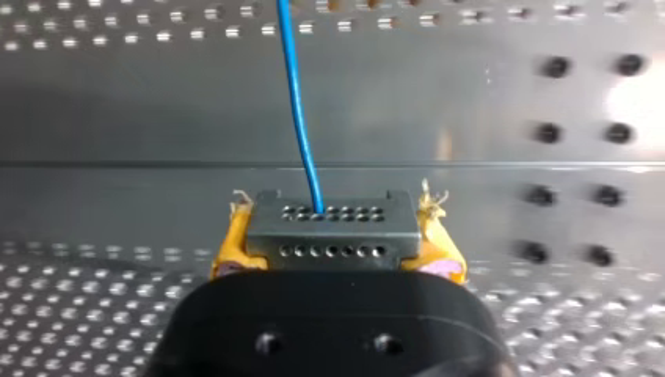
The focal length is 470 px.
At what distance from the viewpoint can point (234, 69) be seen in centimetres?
25.2

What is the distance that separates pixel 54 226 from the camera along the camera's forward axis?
0.988ft

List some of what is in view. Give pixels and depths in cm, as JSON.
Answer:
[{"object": "grey multi-hole connector block", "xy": [330, 231], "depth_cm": 11.8}]

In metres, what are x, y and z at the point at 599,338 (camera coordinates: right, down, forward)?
(0.141, 0.076, 0.247)

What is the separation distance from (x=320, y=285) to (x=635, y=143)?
203 millimetres

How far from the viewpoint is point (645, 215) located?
0.228 meters

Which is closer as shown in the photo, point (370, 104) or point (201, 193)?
point (370, 104)

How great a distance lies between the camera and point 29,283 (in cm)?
31.7

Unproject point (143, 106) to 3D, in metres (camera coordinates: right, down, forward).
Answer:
(-0.107, -0.050, 0.269)

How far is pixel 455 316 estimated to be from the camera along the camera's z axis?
0.078m

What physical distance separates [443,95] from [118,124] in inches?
7.26

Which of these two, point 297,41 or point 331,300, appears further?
point 297,41

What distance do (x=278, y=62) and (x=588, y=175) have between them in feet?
0.541

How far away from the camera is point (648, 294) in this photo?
23.7cm

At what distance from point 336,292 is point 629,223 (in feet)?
0.681

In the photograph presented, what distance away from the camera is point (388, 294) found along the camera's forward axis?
8.2cm

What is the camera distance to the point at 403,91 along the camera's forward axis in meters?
0.237

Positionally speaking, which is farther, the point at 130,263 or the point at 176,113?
the point at 130,263
